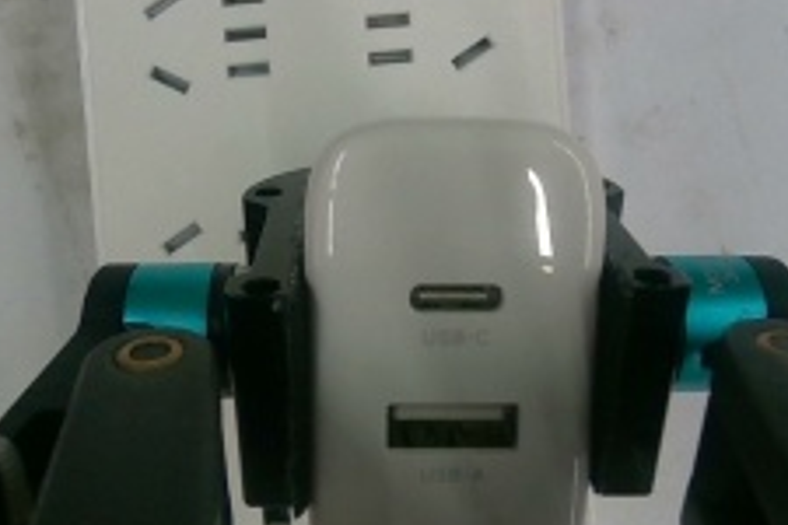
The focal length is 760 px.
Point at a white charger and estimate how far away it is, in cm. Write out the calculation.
Pixel: (453, 218)
Opposite edges: (316, 358), (590, 358)
Size in the image = 590 - 316 = 274 px
True size ≈ 3.3 cm
Depth = focal length · true size / size in the image = 760 · 3.3 / 274 = 9.2 cm
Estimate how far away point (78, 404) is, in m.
0.07
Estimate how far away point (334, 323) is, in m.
0.09
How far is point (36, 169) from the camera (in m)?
0.16
